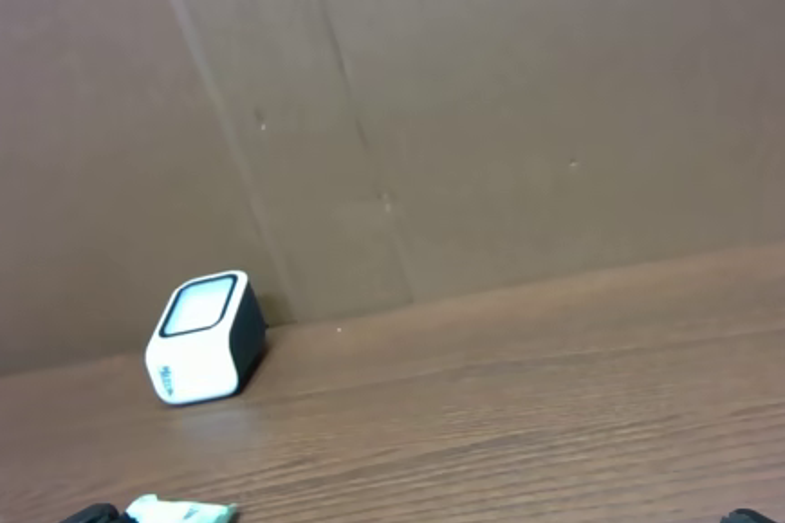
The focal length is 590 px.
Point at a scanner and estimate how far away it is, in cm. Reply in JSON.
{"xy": [204, 338], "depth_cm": 55.3}
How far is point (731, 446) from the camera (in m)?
0.34
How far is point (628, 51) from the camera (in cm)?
51.2
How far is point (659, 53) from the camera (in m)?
0.51
